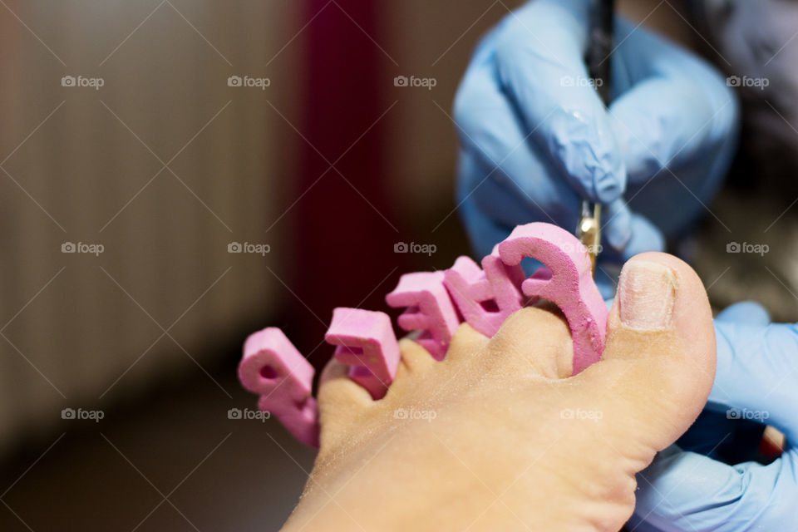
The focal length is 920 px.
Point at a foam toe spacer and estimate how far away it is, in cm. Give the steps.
Pixel: (562, 283)
Edges: (527, 224), (600, 357)
Apparent size = √((600 − 527)² + (357 − 224)²) = 152 px
Real size ≈ 3.3 cm
Depth = focal length × real size / apparent size = 920 × 3.3 / 152 = 20.0 cm
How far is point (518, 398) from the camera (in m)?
0.188
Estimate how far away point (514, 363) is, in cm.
19.9
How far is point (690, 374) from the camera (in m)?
0.183
